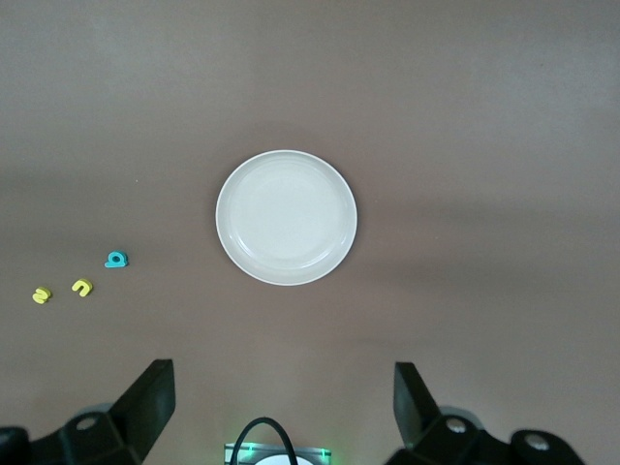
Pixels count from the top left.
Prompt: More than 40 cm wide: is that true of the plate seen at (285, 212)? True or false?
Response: false

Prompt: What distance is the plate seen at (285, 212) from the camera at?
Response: 0.546 m

